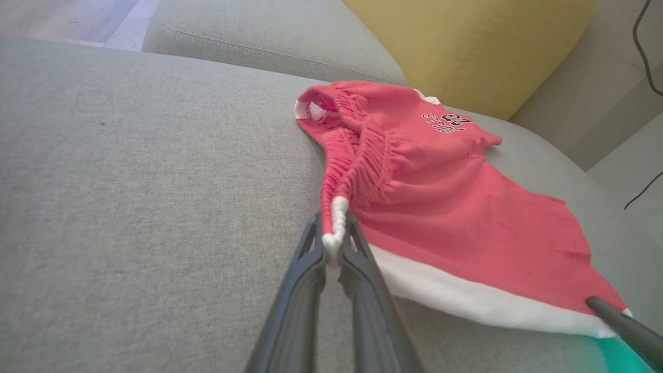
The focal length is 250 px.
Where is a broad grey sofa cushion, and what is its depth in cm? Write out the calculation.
Position in the image: (302, 38)
Endpoints: (147, 32), (379, 42)
Size in the image = √((379 − 147)² + (42 − 32)²) = 232 px
Actual size ≈ 54.5 cm
Distance = focal length × actual size ÷ size in the image = 250 × 54.5 ÷ 232 = 58.7 cm
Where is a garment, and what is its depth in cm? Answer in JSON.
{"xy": [479, 246], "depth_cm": 19.9}
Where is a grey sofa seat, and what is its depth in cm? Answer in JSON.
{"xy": [162, 162], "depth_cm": 18.3}
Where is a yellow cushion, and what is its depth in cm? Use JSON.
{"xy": [477, 49], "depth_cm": 50.9}
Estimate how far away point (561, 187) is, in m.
0.36
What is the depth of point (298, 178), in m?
0.21
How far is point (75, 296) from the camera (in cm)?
11.5
